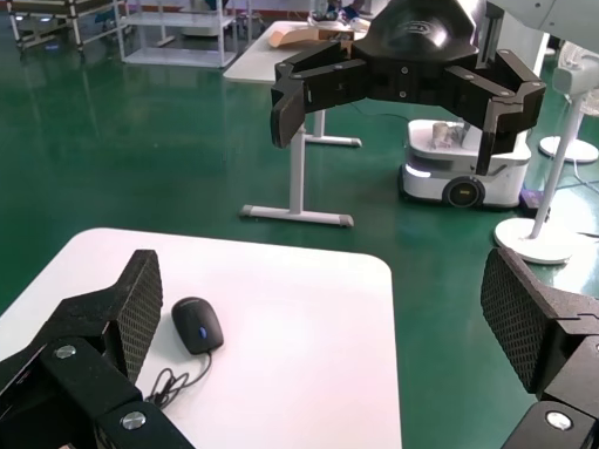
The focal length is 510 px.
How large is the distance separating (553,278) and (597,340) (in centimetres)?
223.7

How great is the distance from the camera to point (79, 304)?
12.5 centimetres

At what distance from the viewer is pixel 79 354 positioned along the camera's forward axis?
0.340 ft

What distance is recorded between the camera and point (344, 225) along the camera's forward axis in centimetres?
254.7

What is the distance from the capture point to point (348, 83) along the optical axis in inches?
21.63

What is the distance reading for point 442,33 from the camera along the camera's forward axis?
524 millimetres

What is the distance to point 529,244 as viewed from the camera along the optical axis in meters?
2.28

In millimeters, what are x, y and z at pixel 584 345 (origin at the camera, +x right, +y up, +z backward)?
(60, -26, -107)

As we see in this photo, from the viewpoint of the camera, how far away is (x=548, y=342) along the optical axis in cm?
12.1

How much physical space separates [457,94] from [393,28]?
4.20 inches

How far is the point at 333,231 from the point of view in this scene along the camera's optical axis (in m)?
2.51

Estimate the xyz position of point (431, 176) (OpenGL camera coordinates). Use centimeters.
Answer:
(68.8, 24.9, -266.8)

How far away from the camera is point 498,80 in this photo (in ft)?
1.65

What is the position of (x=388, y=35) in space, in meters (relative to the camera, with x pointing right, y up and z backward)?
(0.095, 0.201, -0.547)

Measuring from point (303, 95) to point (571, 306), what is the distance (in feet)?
1.46
